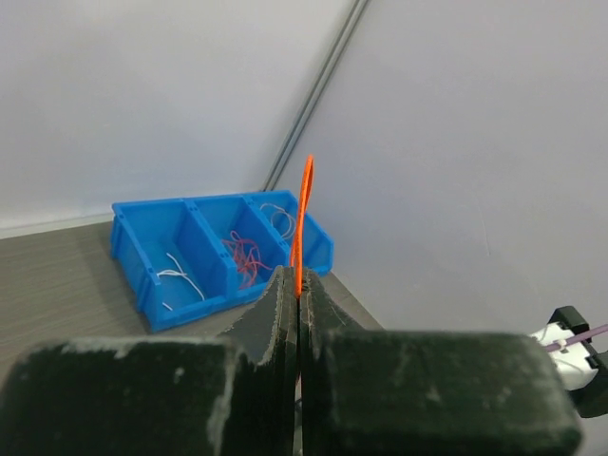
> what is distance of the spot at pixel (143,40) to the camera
0.626 metres.
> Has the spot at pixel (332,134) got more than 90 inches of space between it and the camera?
No.
